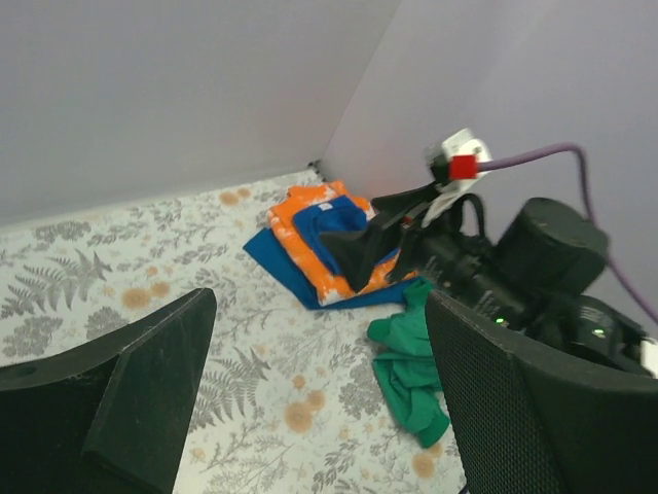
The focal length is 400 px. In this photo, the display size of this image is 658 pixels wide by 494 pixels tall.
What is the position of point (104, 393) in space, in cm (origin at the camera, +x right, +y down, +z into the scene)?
(-4.2, 2.7, 7.7)

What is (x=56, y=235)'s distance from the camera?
0.648m

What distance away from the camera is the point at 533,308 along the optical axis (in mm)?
326

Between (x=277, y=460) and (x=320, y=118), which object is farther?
(x=320, y=118)

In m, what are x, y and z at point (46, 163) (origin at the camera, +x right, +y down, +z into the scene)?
(-0.412, -0.132, 0.600)

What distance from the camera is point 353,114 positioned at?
925mm

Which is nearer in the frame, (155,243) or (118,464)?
(118,464)

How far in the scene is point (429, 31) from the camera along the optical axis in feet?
2.391

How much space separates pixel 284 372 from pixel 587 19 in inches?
26.69

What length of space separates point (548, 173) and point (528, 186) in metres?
0.038

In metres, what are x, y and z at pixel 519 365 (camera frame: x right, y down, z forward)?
(0.040, 0.023, 0.080)

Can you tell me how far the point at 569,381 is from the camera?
0.219 feet

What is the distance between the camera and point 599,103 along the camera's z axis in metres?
0.566

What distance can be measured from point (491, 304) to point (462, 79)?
52.0 cm

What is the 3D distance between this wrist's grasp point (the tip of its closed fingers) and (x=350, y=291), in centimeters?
59.5

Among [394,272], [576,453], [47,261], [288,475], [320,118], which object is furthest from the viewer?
[320,118]

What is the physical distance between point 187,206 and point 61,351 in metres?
0.342

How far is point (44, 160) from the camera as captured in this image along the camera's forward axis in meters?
0.593

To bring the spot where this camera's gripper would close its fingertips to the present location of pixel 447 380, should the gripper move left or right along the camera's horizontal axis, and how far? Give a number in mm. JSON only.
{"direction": "right", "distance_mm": 40}

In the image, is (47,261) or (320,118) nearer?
(47,261)

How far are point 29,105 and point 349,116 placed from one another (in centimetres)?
62.1

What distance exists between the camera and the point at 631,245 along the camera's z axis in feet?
1.926

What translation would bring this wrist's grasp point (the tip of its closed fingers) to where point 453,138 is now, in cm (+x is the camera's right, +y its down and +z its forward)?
(10.7, -10.7, 16.8)

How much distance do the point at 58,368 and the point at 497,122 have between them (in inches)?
29.30

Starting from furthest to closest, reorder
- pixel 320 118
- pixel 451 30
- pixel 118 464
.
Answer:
pixel 320 118
pixel 451 30
pixel 118 464

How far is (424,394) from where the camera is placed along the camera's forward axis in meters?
0.681

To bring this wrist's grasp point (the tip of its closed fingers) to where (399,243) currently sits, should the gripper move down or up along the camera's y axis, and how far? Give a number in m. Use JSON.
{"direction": "up", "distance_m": 0.025}
